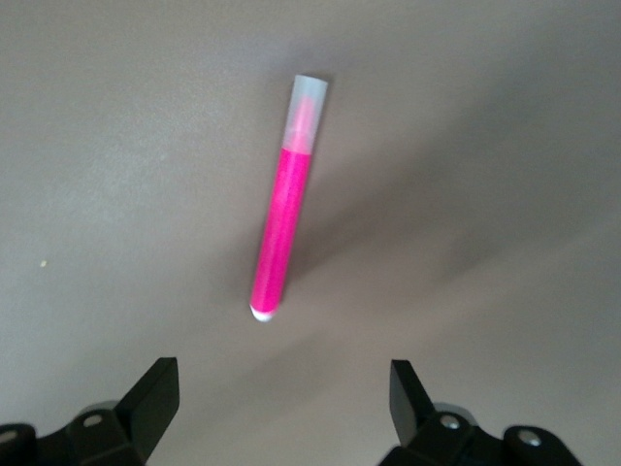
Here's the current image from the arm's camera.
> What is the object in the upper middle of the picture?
It is a bright pink pen or marker with a translucent cap.
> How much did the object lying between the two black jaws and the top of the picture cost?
The photo can't show what it cost, so I can't tell.
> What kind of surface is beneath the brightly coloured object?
A plain greyish surface
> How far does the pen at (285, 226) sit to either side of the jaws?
Best guess: 3 millimetres left.
